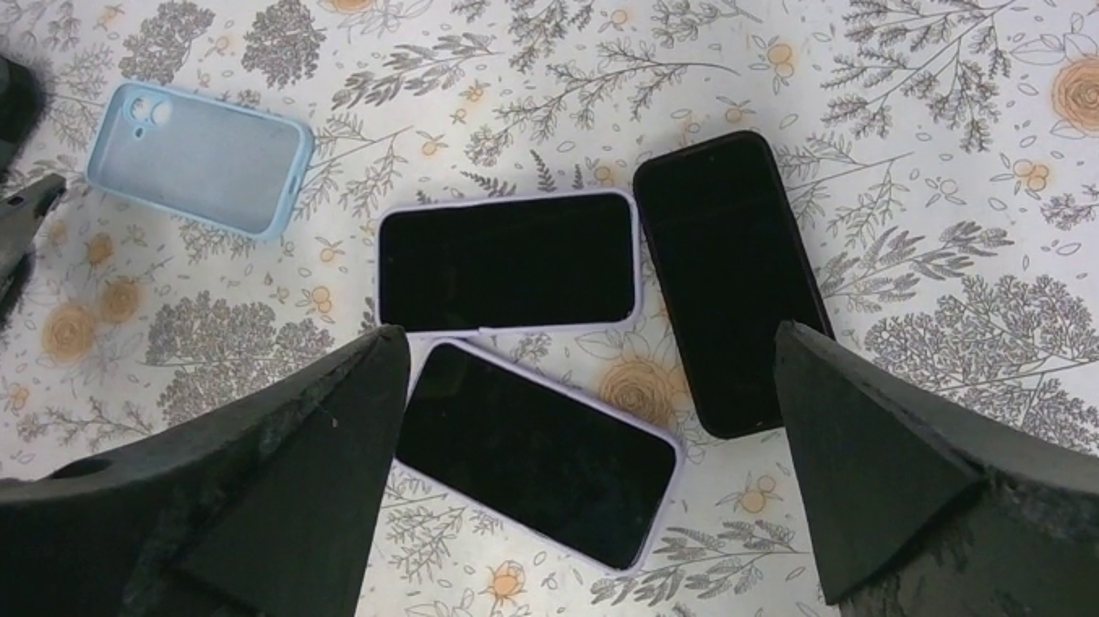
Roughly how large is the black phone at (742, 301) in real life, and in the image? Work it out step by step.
Actual size ≈ 15.1 cm
Endpoints: (695, 144), (780, 426)
Size in the image = √((780 − 695)² + (426 − 144)²) = 295 px
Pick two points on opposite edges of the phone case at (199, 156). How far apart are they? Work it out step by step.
Actual size ≈ 7.6 cm
Endpoints: (182, 214), (217, 101)
Size in the image = √((217 − 182)² + (214 − 101)²) = 118 px
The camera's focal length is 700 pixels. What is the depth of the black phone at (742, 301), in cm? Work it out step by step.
Distance from the camera = focal length × actual size / size in the image = 700 × 15.1 / 295 = 35.8 cm
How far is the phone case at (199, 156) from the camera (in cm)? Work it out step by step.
Distance from the camera = focal length × actual size / size in the image = 700 × 7.6 / 118 = 45.1 cm
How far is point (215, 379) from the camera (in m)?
0.419
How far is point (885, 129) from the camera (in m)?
0.368
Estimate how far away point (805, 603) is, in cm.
33.9
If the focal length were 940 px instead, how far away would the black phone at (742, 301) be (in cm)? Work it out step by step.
Distance from the camera = focal length × actual size / size in the image = 940 × 15.1 / 295 = 48.1 cm
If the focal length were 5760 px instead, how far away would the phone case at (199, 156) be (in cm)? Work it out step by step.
Distance from the camera = focal length × actual size / size in the image = 5760 × 7.6 / 118 = 371.0 cm
